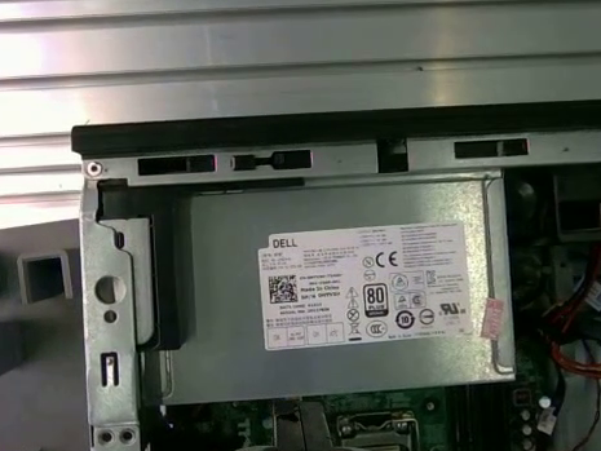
(1) i need the depth for the spot at <74, 314>
(Unit: centimeters) Use a full sentence.
Solution: The camera is separated from the spot at <74, 314> by 33.1 centimeters.
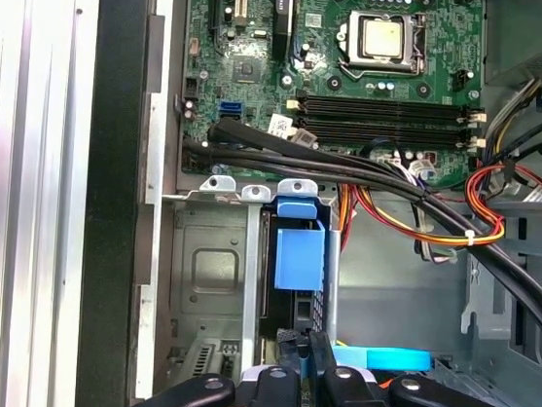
(2) i need the depth for the spot at <104, 38>
(Unit: centimeters) Use a full sentence.
Solution: The camera is separated from the spot at <104, 38> by 14.5 centimeters.
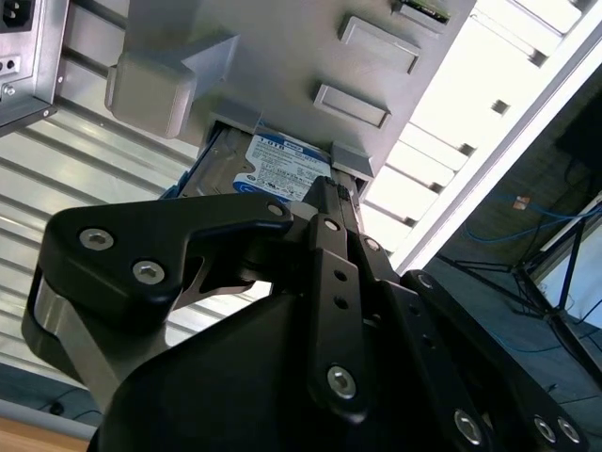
(3) i need the depth for the spot at <225, 161>
(Unit: centimeters) Use a full sentence.
Solution: The camera is separated from the spot at <225, 161> by 21.5 centimeters.
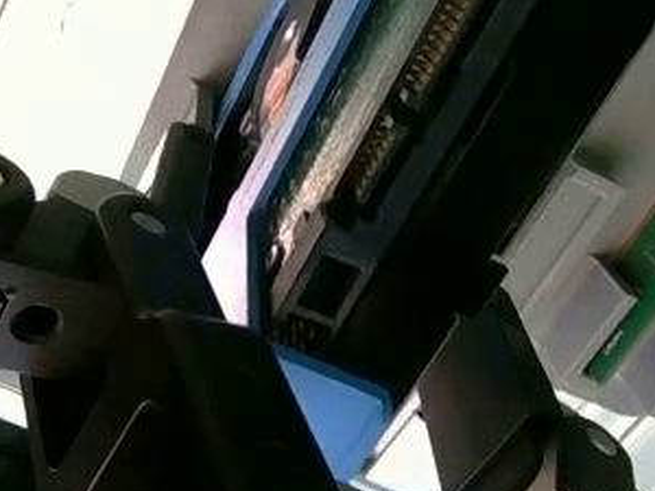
(4) i need the depth for the spot at <306, 94>
(Unit: centimeters) Use a full sentence.
Solution: The camera is separated from the spot at <306, 94> by 13.7 centimeters.
